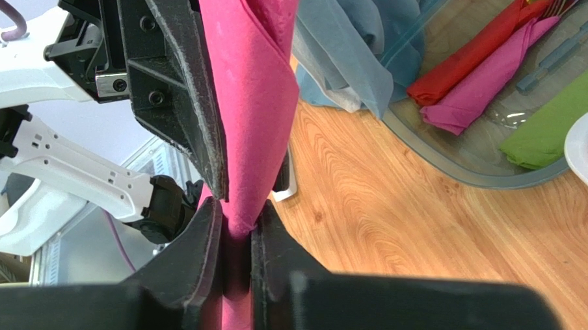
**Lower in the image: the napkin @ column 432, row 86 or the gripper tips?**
the gripper tips

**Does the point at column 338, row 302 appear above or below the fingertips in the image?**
below

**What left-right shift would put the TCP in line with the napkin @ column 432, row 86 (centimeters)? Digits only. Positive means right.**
23.7

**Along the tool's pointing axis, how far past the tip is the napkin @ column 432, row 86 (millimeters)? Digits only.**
304

